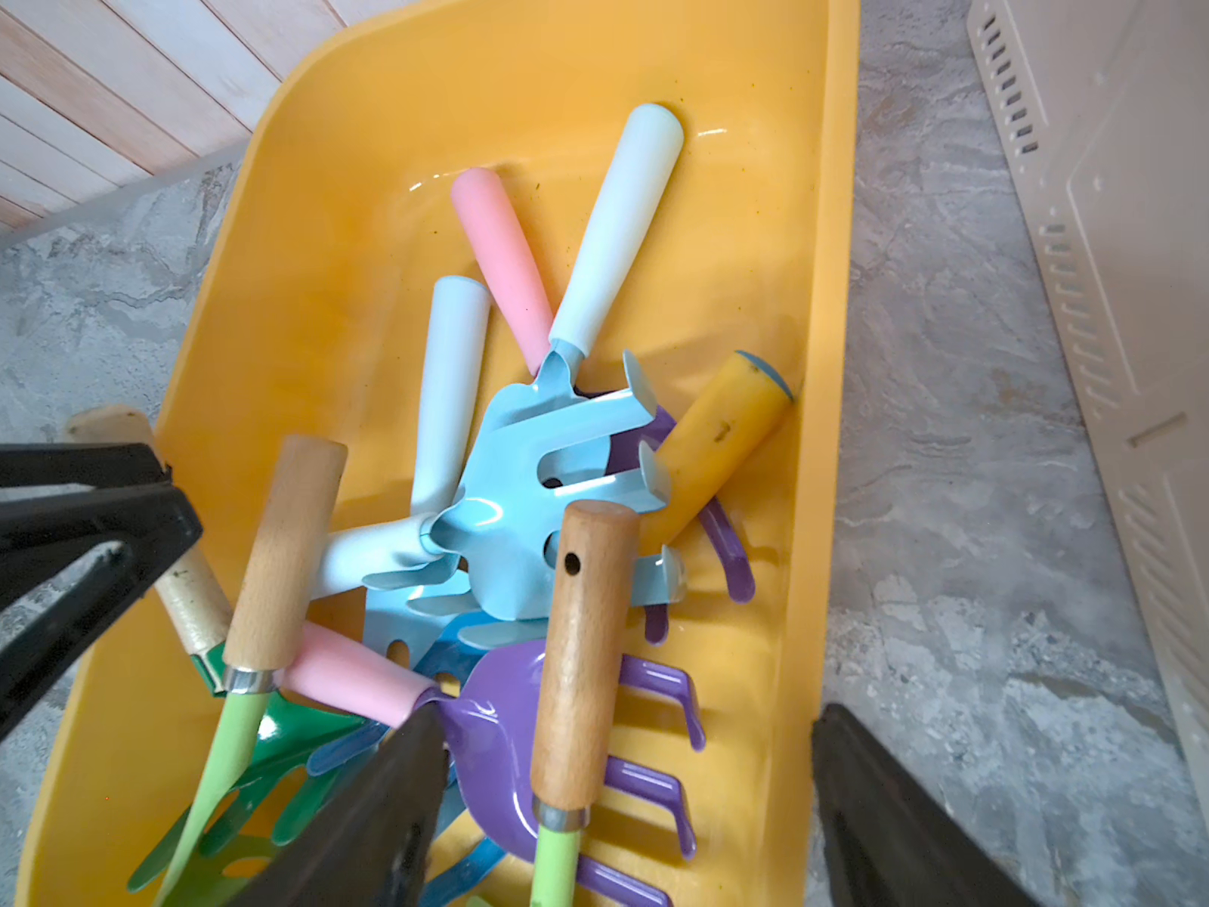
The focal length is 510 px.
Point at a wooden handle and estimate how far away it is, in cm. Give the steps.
Position in the image: (573, 602)
Endpoints: (546, 651), (621, 661)
Apparent size = √((621 − 546)² + (661 − 651)²) = 76 px
Real size ≈ 1.8 cm
Depth = focal length × real size / apparent size = 510 × 1.8 / 76 = 12.1 cm
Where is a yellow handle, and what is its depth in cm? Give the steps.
Position in the image: (745, 401)
Endpoints: (671, 432), (728, 478)
Apparent size = √((728 − 671)² + (478 − 432)²) = 73 px
Real size ≈ 2.3 cm
Depth = focal length × real size / apparent size = 510 × 2.3 / 73 = 16.1 cm
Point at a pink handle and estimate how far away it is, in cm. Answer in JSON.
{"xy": [337, 672], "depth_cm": 16.8}
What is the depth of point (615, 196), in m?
0.199
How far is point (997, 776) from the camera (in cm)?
14.4
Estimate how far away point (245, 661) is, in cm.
15.6
